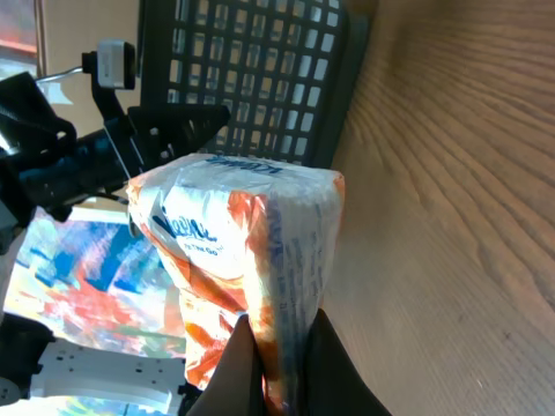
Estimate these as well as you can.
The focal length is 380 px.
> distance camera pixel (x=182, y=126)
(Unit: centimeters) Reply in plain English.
Pixel (x=182, y=126) appears at a camera distance of 32.4 centimeters.
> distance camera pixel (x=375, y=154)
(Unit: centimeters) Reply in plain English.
Seen from the camera, pixel (x=375, y=154) lies at a depth of 40.8 centimeters.
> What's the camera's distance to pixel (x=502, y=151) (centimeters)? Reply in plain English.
Pixel (x=502, y=151) sits 22.4 centimeters from the camera.
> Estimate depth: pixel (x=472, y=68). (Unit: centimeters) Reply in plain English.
In camera coordinates, pixel (x=472, y=68) has a depth of 26.5 centimeters.
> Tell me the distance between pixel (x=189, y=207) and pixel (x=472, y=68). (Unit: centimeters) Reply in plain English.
The distance separating pixel (x=189, y=207) and pixel (x=472, y=68) is roughly 26.0 centimeters.
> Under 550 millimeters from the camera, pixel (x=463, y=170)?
Yes
